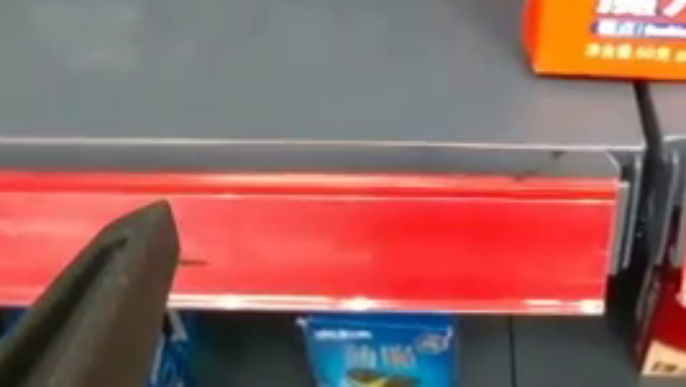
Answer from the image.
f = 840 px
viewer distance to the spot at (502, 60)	25 cm
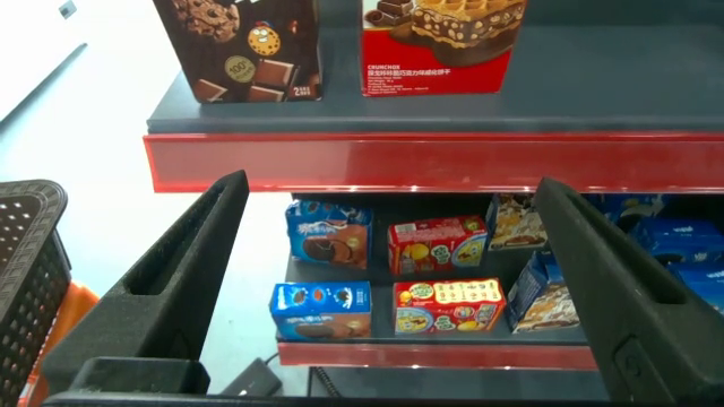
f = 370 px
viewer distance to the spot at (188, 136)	24 cm
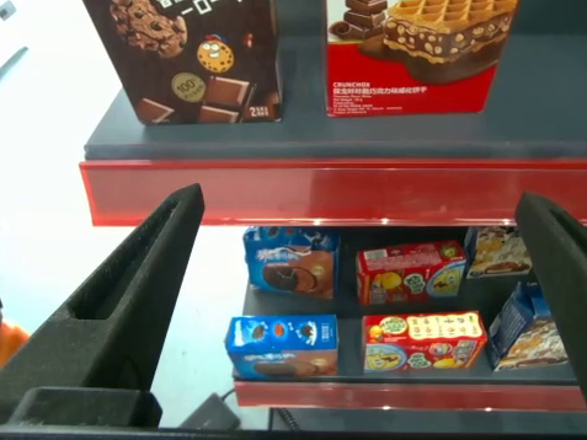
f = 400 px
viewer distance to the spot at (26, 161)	188 cm
